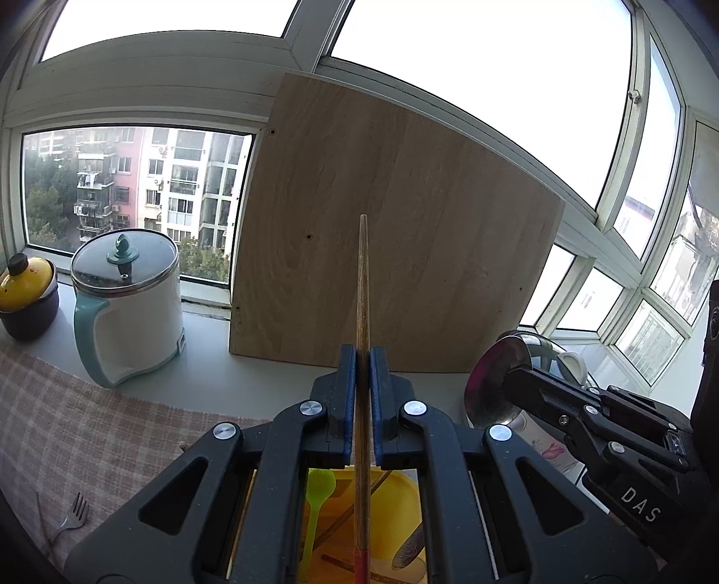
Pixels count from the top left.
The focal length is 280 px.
1. Roughly how far is the green spoon at (317,502) from the yellow container at (396,494) in the actual scene, in cm?
About 6.4cm, straight-line.
2. Would the spot at (584,191) be farther from the viewpoint than the green spoon at (317,502)? (yes/no)
yes
3. Which sits closer to the camera, the spot at (323,187) or the yellow container at (396,494), in this frame?
Closer: the yellow container at (396,494)
4. What's the depth to the spot at (205,393), in cm?
Maybe 31.3cm.
5. What depth does the camera see the spot at (518,181) at, in cm?
The depth is 38.9cm.
